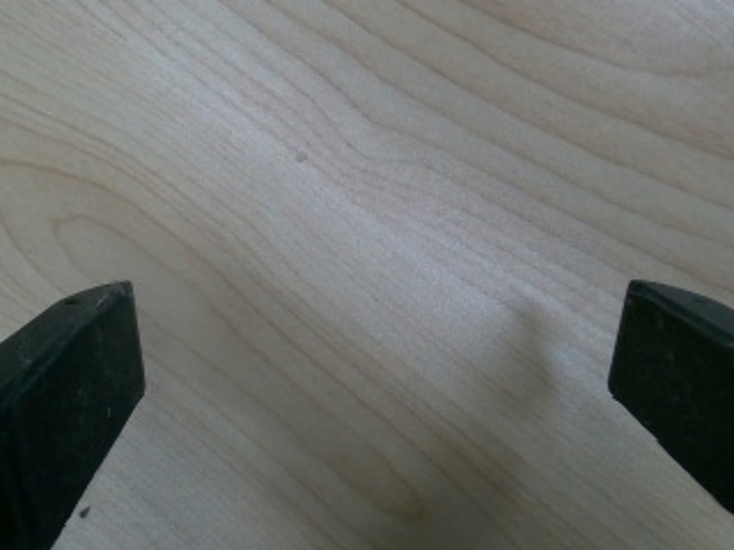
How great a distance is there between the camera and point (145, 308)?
11.0 cm

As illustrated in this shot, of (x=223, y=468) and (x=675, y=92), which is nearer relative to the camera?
(x=223, y=468)

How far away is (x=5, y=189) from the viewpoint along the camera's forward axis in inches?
4.35

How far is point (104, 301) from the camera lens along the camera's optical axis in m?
0.076

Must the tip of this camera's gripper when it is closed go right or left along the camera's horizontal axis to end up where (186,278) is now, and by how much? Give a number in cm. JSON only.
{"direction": "left", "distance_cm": 4.3}

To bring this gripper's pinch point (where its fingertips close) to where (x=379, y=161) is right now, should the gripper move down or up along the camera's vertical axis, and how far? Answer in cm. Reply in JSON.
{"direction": "up", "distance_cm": 3.3}

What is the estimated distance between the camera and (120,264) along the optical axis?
0.362 feet

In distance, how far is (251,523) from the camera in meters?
0.106

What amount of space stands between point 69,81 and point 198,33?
0.108 feet

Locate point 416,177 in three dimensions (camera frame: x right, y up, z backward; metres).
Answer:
(0.011, 0.023, -0.119)

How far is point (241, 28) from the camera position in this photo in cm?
12.0

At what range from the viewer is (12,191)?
0.363ft

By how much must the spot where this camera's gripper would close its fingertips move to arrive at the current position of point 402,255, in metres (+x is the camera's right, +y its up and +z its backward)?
(0.006, 0.011, -0.004)

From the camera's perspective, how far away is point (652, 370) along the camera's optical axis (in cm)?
8.4

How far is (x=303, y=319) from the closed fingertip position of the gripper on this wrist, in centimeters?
1.7

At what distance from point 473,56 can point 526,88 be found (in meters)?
0.015

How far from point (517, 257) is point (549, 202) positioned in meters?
0.016

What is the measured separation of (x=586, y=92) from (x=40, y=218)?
0.134 meters

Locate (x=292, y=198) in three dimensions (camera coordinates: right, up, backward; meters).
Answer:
(-0.018, 0.018, -0.116)

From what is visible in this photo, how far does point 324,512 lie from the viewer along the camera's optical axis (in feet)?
0.353

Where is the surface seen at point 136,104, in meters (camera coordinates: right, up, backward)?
(-0.055, 0.041, -0.116)

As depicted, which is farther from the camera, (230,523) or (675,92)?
(675,92)
